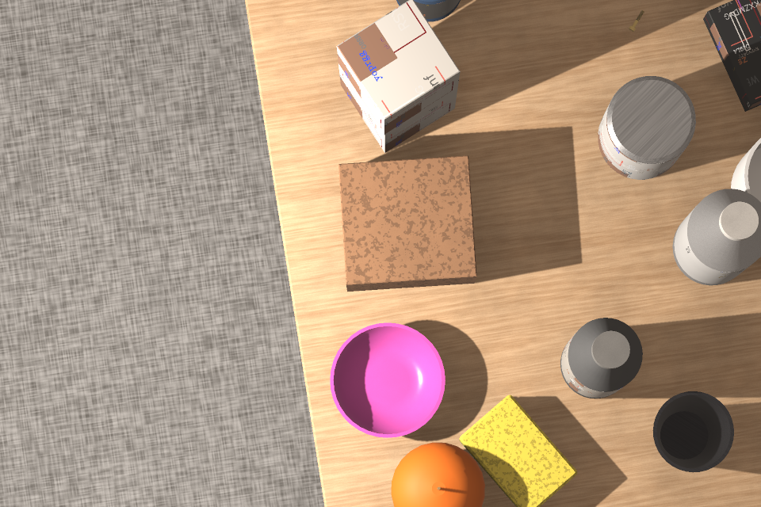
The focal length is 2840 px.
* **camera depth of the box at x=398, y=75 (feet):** 7.4
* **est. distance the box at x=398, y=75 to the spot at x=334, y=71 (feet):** 0.7
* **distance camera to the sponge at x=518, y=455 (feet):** 7.9
